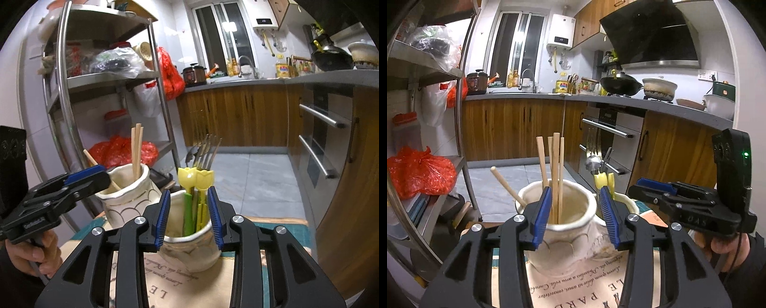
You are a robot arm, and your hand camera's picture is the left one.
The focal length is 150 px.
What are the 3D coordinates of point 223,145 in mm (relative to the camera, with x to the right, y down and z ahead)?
(370, -124, 1605)

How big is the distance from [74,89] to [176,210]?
0.545 meters

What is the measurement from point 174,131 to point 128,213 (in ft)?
4.823

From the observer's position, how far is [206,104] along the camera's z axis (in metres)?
1.466

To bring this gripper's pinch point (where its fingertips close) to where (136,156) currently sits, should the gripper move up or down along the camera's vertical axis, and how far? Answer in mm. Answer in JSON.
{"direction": "up", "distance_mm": 36}

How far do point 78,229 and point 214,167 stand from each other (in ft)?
4.156

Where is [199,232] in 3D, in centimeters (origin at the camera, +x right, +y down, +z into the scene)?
(0.9, 7.1, 12.3)

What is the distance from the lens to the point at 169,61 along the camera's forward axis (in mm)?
1200

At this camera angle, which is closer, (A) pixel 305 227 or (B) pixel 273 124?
(A) pixel 305 227

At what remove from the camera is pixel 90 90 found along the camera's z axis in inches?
25.56

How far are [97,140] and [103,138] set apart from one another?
0.150 feet

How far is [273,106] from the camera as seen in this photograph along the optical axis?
1.193 m

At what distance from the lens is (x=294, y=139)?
100.3 centimetres

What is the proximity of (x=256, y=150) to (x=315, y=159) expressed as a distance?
0.971 m

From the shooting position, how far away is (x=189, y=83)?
1.516m

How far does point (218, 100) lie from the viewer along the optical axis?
1395 millimetres

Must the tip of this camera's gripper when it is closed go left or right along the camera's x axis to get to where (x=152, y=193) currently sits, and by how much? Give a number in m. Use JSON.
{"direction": "left", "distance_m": 0.049}

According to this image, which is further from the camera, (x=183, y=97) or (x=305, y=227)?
(x=183, y=97)

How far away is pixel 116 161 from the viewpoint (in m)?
0.556

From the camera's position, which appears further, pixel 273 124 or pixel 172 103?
pixel 172 103

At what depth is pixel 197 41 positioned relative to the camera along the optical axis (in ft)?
5.348

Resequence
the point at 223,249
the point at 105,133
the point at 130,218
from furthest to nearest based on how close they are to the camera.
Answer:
the point at 105,133, the point at 130,218, the point at 223,249

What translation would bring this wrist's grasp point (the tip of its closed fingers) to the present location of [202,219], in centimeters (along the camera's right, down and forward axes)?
(1.3, 3.8, 3.1)

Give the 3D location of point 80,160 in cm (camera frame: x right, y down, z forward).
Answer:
(-36.0, 1.0, 38.2)

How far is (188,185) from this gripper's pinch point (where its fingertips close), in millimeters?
38

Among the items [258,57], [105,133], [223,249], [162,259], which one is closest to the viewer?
[223,249]

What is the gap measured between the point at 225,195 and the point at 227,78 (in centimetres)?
152.2
